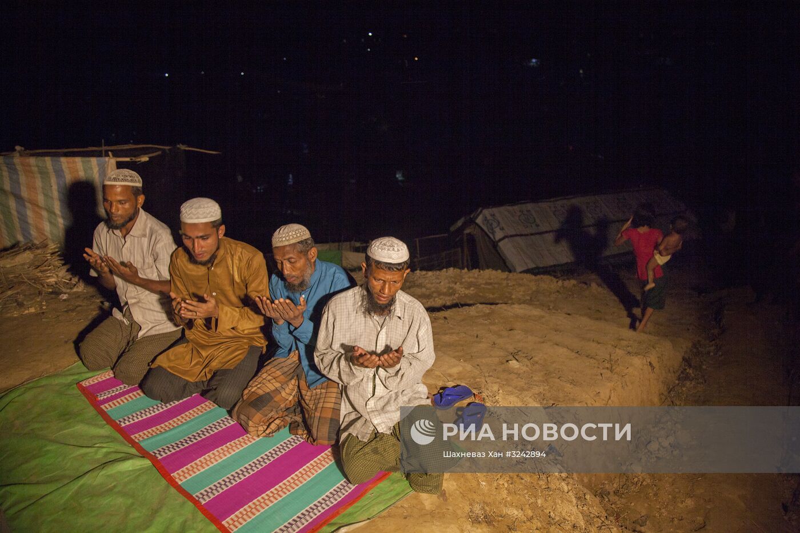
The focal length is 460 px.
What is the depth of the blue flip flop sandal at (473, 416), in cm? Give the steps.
Edges: (473, 401), (464, 431)
Actual size ~ 24.7 cm
Size in pixels = sqrt((473 - 464)**2 + (431 - 401)**2) = 31 px
Depth = focal length * actual size / size in pixels = 460 * 24.7 / 31 = 366.5 cm
